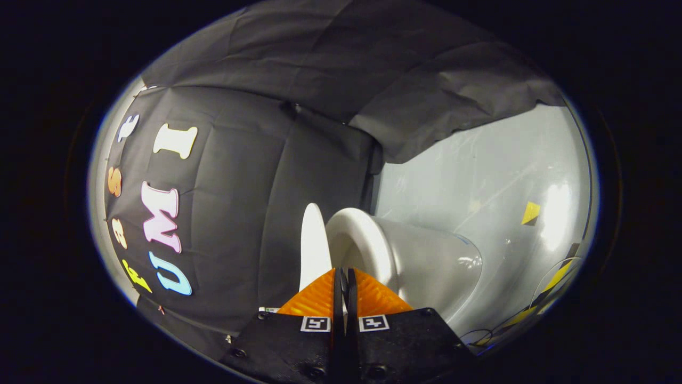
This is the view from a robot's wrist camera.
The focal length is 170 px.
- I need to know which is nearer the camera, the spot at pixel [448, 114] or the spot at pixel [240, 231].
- The spot at pixel [448, 114].
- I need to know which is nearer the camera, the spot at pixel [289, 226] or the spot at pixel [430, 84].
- The spot at pixel [430, 84].
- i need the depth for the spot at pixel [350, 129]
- Approx. 781 millimetres.
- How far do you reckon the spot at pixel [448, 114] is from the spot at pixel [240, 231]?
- Approx. 939 millimetres.
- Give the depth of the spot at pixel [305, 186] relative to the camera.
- Approx. 723 millimetres.
